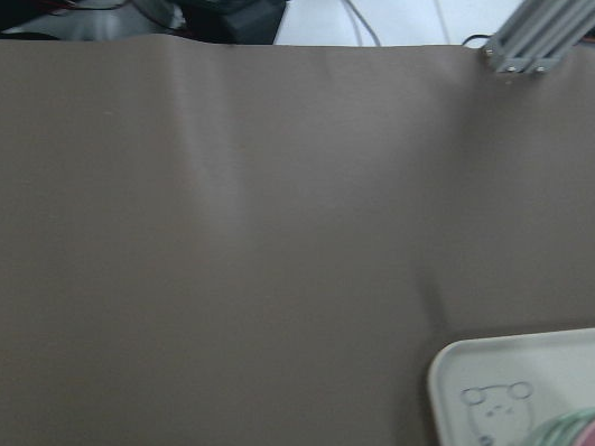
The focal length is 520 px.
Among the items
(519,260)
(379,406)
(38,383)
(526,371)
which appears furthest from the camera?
(519,260)

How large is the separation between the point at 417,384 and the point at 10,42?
1.403 feet

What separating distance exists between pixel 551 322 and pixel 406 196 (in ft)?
0.523

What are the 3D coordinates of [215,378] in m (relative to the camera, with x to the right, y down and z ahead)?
(-0.058, 0.110, 0.372)

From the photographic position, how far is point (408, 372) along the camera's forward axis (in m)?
0.403

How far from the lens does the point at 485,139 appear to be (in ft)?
1.619

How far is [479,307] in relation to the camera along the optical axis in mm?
435

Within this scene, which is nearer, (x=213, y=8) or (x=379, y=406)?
(x=379, y=406)

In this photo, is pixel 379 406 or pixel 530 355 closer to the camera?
pixel 379 406

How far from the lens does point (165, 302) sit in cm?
38.1

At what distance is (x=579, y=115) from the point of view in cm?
52.9

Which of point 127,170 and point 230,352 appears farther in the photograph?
point 127,170

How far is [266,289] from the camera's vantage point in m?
0.401

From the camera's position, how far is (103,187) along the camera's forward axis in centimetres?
39.9

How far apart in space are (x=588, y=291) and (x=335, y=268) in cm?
22.8

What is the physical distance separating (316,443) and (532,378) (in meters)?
0.183

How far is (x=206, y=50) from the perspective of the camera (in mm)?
459

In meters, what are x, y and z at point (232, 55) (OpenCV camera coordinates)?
(-0.058, -0.151, 0.463)

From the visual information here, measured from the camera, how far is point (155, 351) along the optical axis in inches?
14.54

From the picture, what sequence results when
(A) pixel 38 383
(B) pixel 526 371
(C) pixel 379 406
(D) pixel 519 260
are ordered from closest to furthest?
(A) pixel 38 383, (C) pixel 379 406, (B) pixel 526 371, (D) pixel 519 260

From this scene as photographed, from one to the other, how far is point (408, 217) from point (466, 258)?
0.059m

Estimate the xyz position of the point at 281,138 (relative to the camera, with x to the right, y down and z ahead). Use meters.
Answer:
(-0.014, -0.073, 0.447)

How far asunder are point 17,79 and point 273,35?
0.229 m
